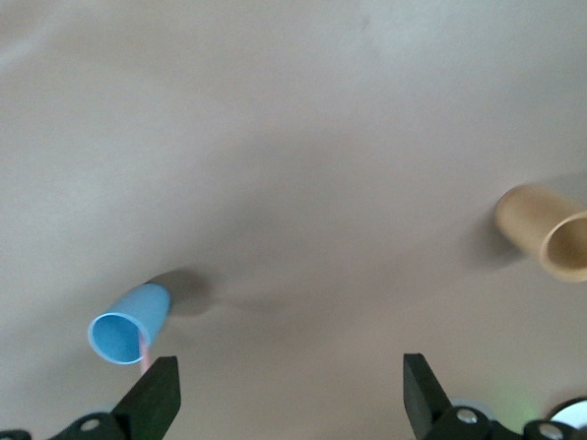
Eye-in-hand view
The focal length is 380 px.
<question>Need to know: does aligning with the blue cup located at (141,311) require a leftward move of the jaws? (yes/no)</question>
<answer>yes</answer>
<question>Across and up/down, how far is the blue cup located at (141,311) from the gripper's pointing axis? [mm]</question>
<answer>217 mm left and 98 mm down</answer>
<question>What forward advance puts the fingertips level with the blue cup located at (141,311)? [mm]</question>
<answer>approximately 325 mm</answer>
